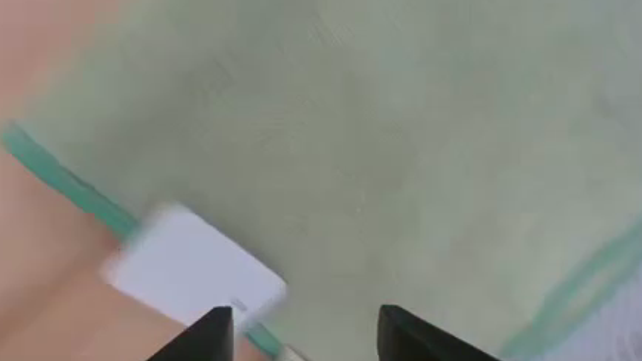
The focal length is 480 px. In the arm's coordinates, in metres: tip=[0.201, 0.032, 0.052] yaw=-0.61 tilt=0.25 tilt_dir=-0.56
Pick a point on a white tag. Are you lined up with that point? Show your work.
White tag: pixel (182, 270)
Spot straight below the gripper: (257, 255)
Gap right in the image ≈ -0.025 m
Gap up in the image ≈ -0.003 m
Image right, in the arm's axes = (cos(yaw), sin(yaw)) = (cos(-0.61), sin(-0.61)) = (0.820, -0.573)
Image up, in the arm's axes = (-sin(yaw), cos(yaw)) = (0.573, 0.820)
Move = gap right × image right + gap up × image up = -0.025 × (0.820, -0.573) + (-0.003) × (0.573, 0.820) = (-0.022, 0.012) m
New position = tip + move = (0.201, 0.032) + (-0.022, 0.012) = (0.179, 0.044) m
Distance to move = √((-0.022)² + 0.012²) = 0.025 m
Lined up (within 0.02 m)? 0.025 ≥ 0.02, so no
